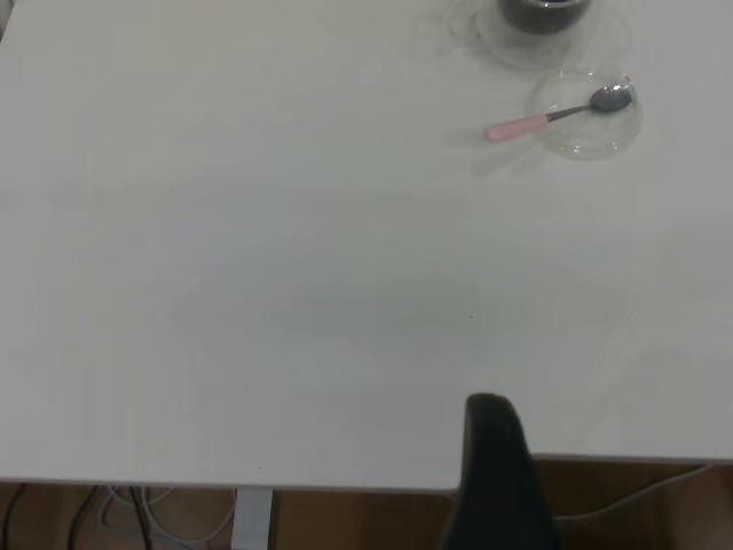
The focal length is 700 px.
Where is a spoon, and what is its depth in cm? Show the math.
Location: (612, 97)
Edge pixels: (485, 132), (630, 93)
Size in the image = √((630 - 485)² + (132 - 93)²) = 150 px
Real size ≈ 12.3 cm
Distance from the camera = focal length · real size / size in the image = 700 · 12.3 / 150 = 57.4 cm
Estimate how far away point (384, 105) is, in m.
0.58
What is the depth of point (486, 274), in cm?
51.7
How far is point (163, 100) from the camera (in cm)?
59.1
